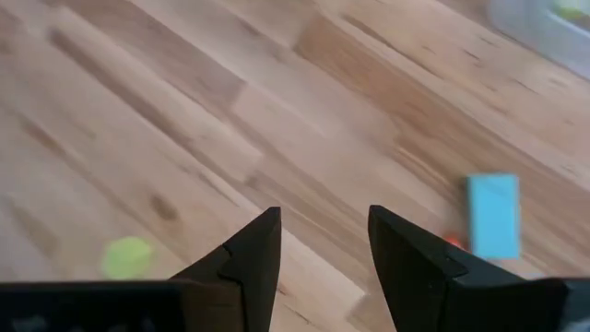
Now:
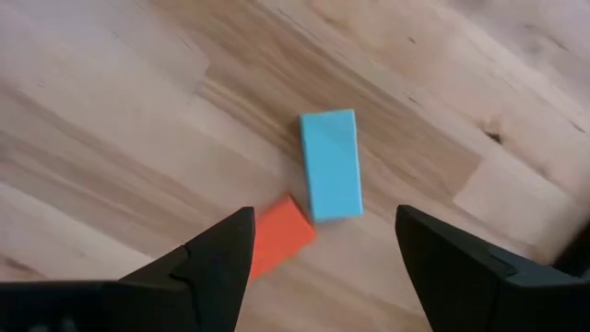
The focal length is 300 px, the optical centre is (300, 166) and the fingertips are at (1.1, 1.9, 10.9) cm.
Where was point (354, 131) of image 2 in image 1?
[514, 191]
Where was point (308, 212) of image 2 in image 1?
[467, 250]
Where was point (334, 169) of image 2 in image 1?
[495, 219]
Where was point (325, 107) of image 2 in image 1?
[488, 170]
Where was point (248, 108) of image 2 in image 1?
[425, 168]
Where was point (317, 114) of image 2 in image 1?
[484, 177]
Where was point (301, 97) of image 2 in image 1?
[469, 162]
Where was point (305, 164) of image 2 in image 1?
[469, 213]
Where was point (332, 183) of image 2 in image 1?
[493, 230]
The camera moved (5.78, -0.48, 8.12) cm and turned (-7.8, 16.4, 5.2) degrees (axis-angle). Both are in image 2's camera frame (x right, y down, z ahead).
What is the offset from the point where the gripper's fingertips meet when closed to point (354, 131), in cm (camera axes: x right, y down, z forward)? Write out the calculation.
In image 1: (514, 191)
Lens distortion: small
With the camera's turn undone = (514, 191) rotated by (7.8, -16.4, -5.2) degrees = (404, 136)
Shift in x = 404 − 354 = 50 px
Pixels from centre = 404 − 300 = 104 px
Depth = (focal length × move right − pixels from centre × move ahead) / shift = (300 × 5.78 − 104 × 8.12) / 50 = (1734 − 844.48) / 50 = 889.52 / 50 = 17.8 cm
Right of the camera = (x − centre x) × depth / focal length = (354 − 300) × 17.8 / 300 = 3.2 cm
Down from the camera = (y − centre y) × depth / focal length = (131 − 166) × 17.8 / 300 = -2.1 cm
From the fingertips = (right, down, depth) − fingertips = (3.2, -2.1, 17.8) − (1.1, 1.9, 10.9) = (2.1, -4.0, 6.9) cm
If I closed now, would that point be between the fingertips? no
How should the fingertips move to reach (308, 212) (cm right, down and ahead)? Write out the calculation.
In image 1: (467, 250)
Lens distortion: small
With the camera's turn undone = (467, 250) rotated by (7.8, -16.4, -5.2) degrees = (369, 191)
Shift in x = 369 − 308 = 61 px
Pixels from centre = 369 − 300 = 69 px
Depth = (focal length × move right − pixels from centre × move ahead) / shift = (300 × 5.78 − 69 × 8.12) / 61 = (1734 − 560.28) / 61 = 1173.72 / 61 = 19.2 cm
Right of the camera = (x − centre x) × depth / focal length = (308 − 300) × 19.2 / 300 = 0.5 cm
Down from the camera = (y − centre y) × depth / focal length = (212 − 166) × 19.2 / 300 = 2.9 cm
From the fingertips = (right, down, depth) − fingertips = (0.5, 2.9, 19.2) − (1.1, 1.9, 10.9) = (-0.6, 1.0, 8.3) cm
If I closed now, would that point be between the fingertips? no
